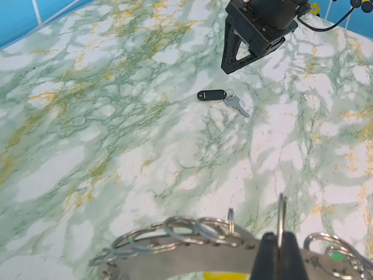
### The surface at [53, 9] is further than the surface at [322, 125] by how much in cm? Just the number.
18.6

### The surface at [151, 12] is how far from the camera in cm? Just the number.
64.8

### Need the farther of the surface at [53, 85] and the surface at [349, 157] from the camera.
surface at [53, 85]

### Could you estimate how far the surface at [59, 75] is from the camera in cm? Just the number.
56.2

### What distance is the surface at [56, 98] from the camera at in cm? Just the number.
53.7

